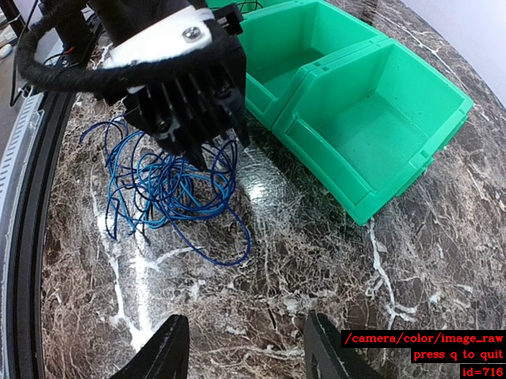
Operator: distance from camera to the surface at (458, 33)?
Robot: 38.1 cm.
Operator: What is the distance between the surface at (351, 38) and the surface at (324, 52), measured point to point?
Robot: 5.5 cm.
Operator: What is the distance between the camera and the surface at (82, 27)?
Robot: 38.8 cm.
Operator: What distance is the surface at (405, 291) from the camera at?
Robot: 19.9 cm.
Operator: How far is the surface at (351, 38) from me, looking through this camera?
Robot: 28.7 cm.
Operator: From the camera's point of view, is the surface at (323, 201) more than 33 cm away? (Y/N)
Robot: N.
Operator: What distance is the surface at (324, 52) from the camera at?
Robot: 33.8 cm.
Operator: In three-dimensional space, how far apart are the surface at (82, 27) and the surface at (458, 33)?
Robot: 76.4 cm.
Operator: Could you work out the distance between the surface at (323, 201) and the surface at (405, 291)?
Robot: 11.4 cm.
